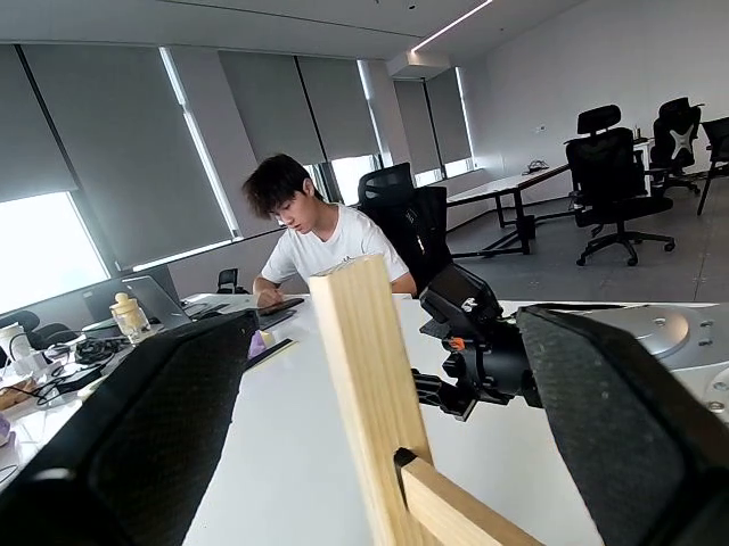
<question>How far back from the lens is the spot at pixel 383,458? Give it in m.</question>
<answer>Roughly 0.16 meters from the viewpoint.</answer>
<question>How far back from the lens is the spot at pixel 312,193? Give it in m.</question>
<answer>Roughly 1.11 meters from the viewpoint.</answer>
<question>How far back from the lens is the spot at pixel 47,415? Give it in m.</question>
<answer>Roughly 0.75 meters from the viewpoint.</answer>
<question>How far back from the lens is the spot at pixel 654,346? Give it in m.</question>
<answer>Roughly 0.23 meters from the viewpoint.</answer>
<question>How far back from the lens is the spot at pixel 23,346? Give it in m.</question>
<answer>Roughly 1.14 meters from the viewpoint.</answer>
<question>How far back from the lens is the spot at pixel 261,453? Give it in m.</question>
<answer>Roughly 0.43 meters from the viewpoint.</answer>
